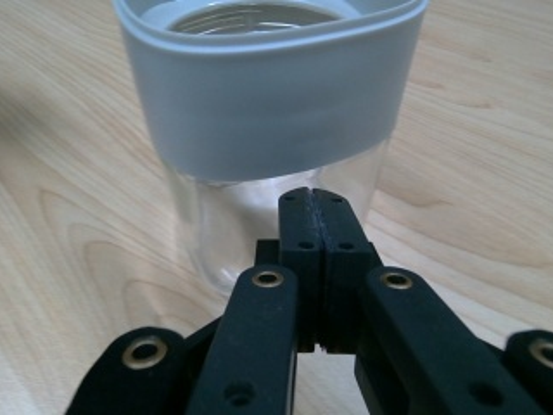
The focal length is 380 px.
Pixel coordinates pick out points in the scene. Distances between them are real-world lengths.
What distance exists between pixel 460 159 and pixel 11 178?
241 millimetres

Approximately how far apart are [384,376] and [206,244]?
0.380 ft

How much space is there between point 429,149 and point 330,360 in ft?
0.437

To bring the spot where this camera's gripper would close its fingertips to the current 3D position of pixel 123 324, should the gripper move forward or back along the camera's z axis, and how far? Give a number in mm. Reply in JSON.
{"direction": "forward", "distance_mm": 34}

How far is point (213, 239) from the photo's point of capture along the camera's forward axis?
17.2 centimetres

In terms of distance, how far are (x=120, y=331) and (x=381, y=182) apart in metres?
0.139

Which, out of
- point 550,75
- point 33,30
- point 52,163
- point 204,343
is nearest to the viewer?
point 204,343

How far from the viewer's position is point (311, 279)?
0.080 meters

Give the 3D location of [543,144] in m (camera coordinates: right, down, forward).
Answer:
(0.155, -0.037, 0.215)

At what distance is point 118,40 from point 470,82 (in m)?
0.265

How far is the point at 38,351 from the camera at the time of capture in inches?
5.49

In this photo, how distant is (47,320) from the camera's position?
5.80 inches

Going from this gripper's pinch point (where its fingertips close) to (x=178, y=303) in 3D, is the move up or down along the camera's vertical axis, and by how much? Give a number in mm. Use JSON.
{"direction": "down", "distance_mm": 32}

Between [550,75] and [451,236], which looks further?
[550,75]

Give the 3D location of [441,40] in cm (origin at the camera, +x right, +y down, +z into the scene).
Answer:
(13.2, -13.3, 29.7)

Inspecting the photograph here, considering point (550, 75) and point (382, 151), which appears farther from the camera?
point (550, 75)

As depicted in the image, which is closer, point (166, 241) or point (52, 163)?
point (166, 241)

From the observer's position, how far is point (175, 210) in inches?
7.22

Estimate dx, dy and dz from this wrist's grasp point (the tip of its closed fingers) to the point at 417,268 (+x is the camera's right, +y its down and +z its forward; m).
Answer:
(0.051, 0.020, 0.049)

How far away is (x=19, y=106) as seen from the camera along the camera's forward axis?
23.9 centimetres

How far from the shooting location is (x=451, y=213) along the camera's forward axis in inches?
7.15

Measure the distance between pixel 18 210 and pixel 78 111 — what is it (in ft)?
0.263

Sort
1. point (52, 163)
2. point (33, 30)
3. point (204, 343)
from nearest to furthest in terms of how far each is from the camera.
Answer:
point (204, 343) → point (52, 163) → point (33, 30)

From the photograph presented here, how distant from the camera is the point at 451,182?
19.5 centimetres

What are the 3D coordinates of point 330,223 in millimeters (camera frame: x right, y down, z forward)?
(13, 4, 90)

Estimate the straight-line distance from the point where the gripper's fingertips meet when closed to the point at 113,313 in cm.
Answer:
9.0

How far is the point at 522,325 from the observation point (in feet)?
0.476
